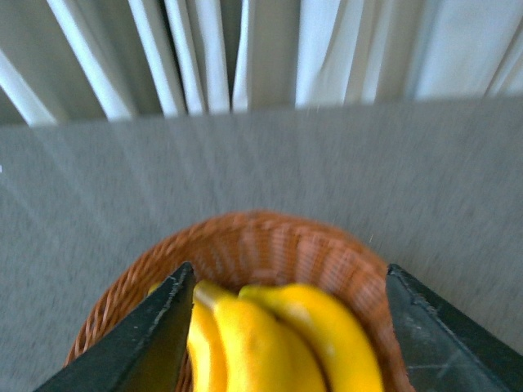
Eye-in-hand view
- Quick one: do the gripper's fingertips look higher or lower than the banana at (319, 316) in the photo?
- higher
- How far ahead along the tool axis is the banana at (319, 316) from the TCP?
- 3.2 in
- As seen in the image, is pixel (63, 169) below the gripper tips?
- no
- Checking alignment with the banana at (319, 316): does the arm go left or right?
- right
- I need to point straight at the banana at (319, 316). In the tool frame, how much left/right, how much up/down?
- right by 1.3 in / down by 4.6 in
